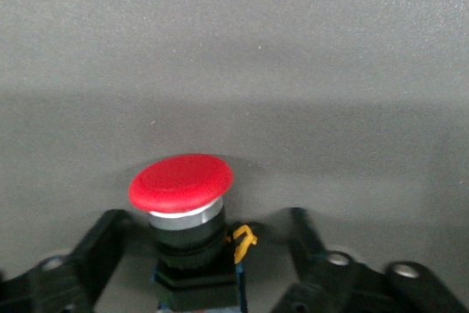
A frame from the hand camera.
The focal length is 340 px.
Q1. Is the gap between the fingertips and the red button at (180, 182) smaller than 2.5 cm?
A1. Nope

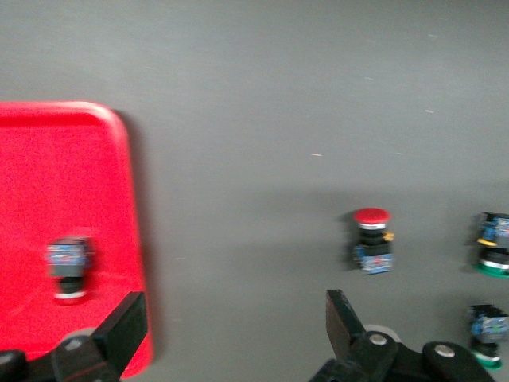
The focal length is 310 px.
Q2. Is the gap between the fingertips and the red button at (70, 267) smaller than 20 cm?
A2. Nope

